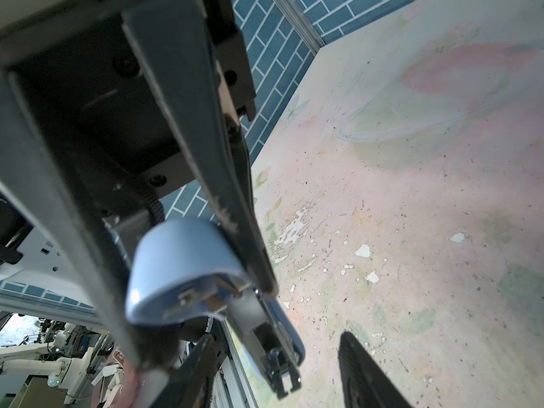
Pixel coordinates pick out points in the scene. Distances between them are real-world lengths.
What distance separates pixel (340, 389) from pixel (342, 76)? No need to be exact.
~56 cm
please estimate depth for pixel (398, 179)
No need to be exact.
~31 cm
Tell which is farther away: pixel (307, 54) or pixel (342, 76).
pixel (307, 54)
